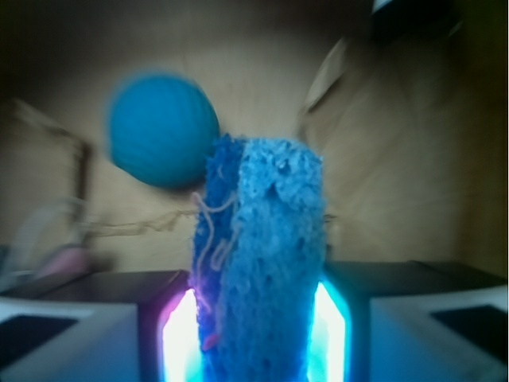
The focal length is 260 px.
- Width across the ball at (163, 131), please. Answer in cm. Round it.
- 4 cm
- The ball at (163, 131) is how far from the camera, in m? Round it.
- 0.09 m
